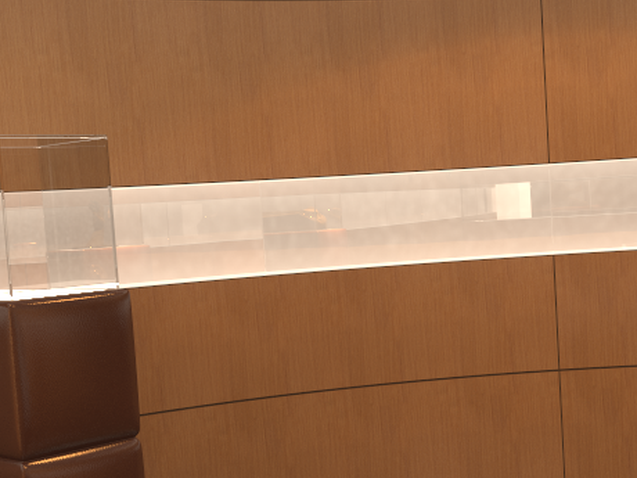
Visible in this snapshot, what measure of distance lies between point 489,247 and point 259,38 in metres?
1.34

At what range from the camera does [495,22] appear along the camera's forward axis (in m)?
5.38

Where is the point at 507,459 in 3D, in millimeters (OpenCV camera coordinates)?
(847, 986, 5429)

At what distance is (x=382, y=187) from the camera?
534 cm

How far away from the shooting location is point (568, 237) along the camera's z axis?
5408 millimetres

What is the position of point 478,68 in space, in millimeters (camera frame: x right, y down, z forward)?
(699, -741, 5381)

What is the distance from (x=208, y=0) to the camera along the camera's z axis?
16.8 ft

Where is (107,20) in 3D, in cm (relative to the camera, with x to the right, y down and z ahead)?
(-83, -85, 491)

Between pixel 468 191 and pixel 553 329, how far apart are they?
72cm

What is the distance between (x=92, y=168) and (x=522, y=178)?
7.10 feet

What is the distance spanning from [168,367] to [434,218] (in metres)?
1.33

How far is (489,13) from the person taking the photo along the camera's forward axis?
17.6 ft

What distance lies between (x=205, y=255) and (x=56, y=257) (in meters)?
1.28

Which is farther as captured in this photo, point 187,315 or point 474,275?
point 474,275

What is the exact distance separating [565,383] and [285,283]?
134cm

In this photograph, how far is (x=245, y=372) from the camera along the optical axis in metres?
5.16

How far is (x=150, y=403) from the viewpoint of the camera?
16.3 feet

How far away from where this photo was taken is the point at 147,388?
4.97 m

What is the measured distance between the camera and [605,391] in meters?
5.41
